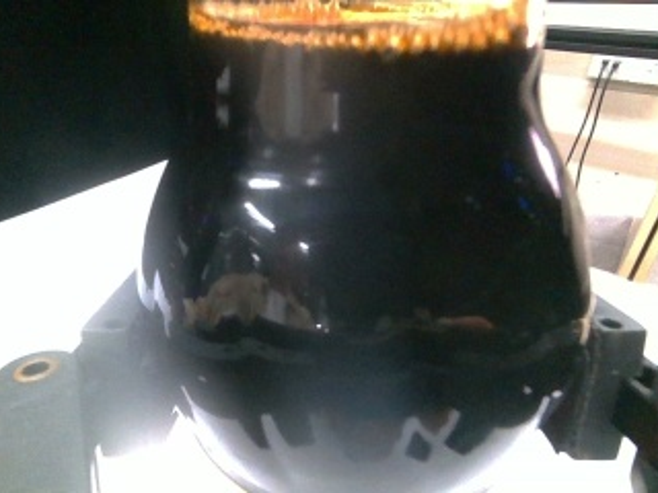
farther one between the spot at pixel (130, 268) and the spot at pixel (626, 399) ... the spot at pixel (130, 268)
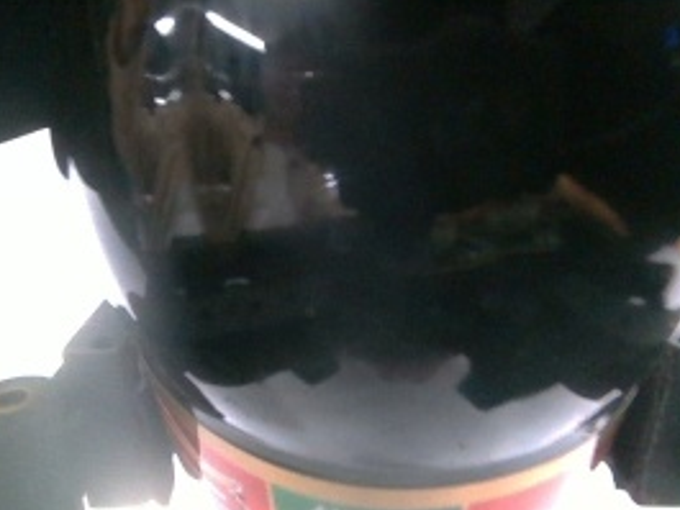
farther one between the spot at pixel (21, 357) and the spot at pixel (396, 493) ... the spot at pixel (21, 357)
